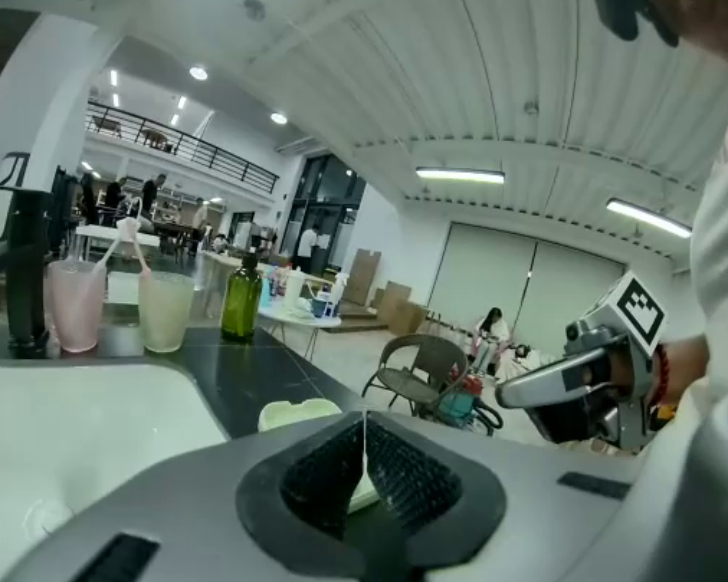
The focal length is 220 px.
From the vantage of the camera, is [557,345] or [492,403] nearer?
[492,403]

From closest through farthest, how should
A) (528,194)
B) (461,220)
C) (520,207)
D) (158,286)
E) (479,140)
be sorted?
(158,286) → (479,140) → (528,194) → (520,207) → (461,220)

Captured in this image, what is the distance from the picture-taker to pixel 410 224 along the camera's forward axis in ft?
15.40

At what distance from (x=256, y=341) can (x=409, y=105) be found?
9.140ft

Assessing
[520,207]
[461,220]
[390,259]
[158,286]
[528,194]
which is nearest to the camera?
[158,286]

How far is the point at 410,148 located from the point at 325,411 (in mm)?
3383

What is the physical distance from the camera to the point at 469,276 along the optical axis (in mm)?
4061

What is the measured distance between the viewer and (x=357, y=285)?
4.94m

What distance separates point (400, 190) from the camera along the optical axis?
4380 mm

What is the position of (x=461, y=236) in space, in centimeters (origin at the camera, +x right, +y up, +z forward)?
(200.5, 114.5, 422.7)

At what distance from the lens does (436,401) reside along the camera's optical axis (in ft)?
3.48

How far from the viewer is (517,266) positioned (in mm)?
3603

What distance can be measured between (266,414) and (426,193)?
4.69 meters

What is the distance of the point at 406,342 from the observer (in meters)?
1.48

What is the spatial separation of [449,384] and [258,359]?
1.64 meters

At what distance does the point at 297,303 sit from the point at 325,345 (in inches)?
64.36

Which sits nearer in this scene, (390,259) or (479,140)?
(479,140)

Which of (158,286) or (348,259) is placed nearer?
(158,286)

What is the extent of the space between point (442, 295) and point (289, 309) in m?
3.83

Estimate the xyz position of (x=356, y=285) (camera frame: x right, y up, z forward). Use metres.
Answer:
(-0.181, 0.134, 4.967)

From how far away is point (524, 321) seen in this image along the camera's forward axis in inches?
134.78

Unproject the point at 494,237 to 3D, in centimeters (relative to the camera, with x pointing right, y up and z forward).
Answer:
(256.8, 107.4, 388.2)

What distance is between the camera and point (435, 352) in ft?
4.56
